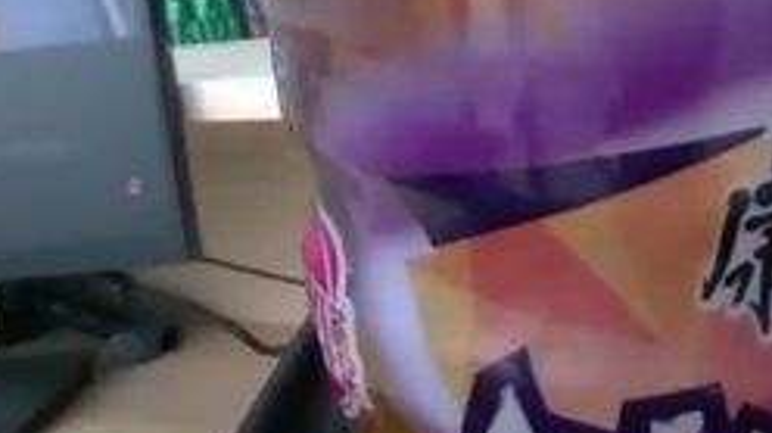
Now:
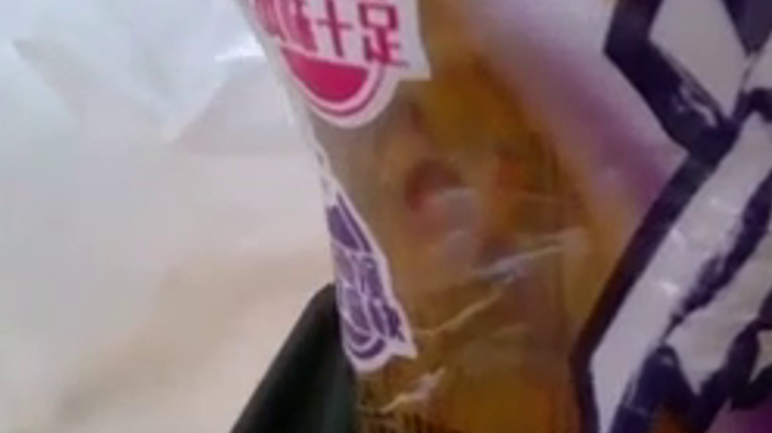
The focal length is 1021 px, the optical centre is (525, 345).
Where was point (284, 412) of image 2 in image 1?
on the gripper
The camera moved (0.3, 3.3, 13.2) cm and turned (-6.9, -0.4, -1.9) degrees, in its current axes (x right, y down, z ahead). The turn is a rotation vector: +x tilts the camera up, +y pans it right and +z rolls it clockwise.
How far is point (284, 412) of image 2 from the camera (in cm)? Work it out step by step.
Match in image 1: it moves with the camera, so can't triangulate
Estimated depth ~ 10.0 cm
